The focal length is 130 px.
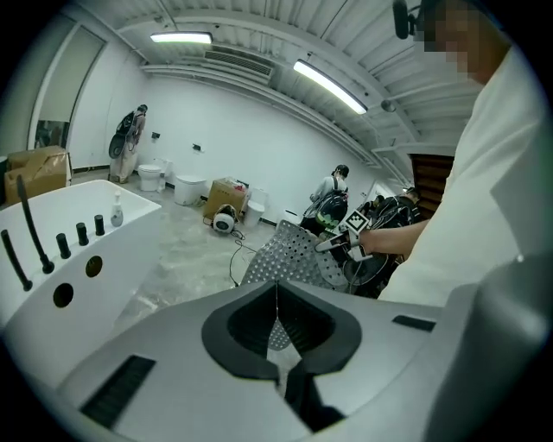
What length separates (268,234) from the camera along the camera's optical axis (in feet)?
8.452

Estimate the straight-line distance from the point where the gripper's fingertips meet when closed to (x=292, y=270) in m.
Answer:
0.343

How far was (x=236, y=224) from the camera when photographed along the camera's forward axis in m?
2.351

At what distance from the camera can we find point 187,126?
6.870ft

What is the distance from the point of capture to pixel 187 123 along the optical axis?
6.796 ft

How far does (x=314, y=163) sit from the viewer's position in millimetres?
2801

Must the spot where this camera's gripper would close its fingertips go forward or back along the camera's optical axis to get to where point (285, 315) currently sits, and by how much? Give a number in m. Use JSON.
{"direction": "back", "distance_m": 0.019}

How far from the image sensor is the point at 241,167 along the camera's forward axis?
2.618 meters

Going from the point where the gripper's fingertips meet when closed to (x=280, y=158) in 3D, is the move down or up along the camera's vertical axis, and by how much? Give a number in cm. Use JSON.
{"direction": "up", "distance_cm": 138.4}

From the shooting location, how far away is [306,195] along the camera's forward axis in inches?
119.91

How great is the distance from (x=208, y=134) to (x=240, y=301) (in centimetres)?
315.2

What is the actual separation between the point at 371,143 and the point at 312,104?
154.0 cm

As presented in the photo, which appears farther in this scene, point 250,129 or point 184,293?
point 250,129

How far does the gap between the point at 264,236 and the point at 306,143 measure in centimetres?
220.8

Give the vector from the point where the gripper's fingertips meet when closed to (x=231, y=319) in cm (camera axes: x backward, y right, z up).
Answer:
(5.5, -3.0, 0.3)

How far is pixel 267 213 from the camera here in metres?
3.058

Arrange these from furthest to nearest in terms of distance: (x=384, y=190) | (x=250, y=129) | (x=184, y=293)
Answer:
1. (x=384, y=190)
2. (x=250, y=129)
3. (x=184, y=293)

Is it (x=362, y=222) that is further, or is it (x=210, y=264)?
(x=210, y=264)

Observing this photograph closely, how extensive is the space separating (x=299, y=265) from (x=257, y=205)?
2236 millimetres

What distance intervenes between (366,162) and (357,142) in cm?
74.1

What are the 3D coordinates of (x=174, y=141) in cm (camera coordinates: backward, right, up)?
(-214.1, -217.9, 170.4)

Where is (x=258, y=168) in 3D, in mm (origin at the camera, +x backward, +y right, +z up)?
(-2680, -352, 1099)

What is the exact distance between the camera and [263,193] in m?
2.716

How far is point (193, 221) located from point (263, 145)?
1998 millimetres

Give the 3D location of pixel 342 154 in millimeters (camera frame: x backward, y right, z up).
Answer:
(-2807, 1658, 1624)

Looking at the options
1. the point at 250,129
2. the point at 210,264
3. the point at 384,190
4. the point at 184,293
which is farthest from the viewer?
the point at 384,190

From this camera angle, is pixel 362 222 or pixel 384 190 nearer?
pixel 362 222
